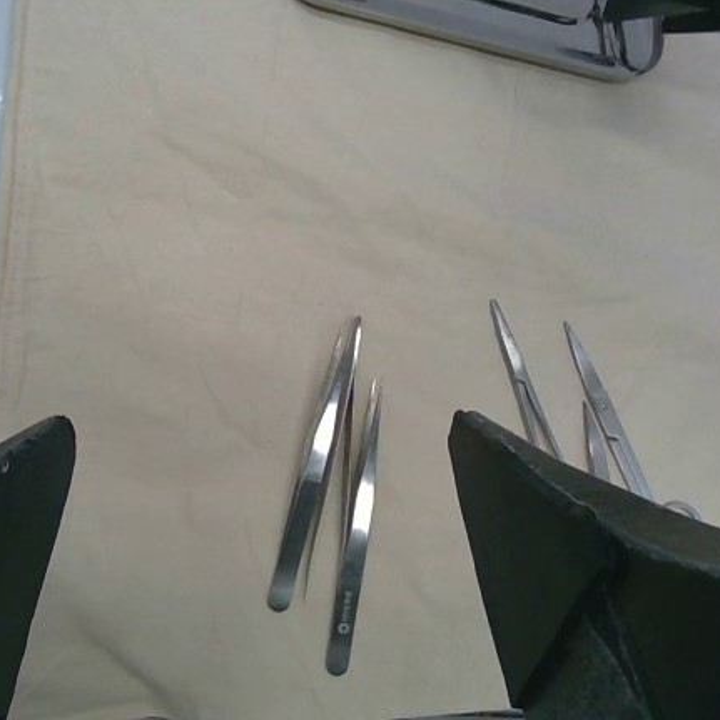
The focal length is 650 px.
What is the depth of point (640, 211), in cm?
36.8
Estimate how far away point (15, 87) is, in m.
0.300
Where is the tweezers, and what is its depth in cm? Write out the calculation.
Location: (329, 431)
Endpoints: (287, 608), (359, 318)
Apparent span = √((359 - 287)² + (608 - 318)²) = 299 px
Real span ≈ 13.5 cm
Depth = focal length × real span / apparent span = 650 × 13.5 / 299 = 29.3 cm
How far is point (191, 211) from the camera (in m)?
0.307
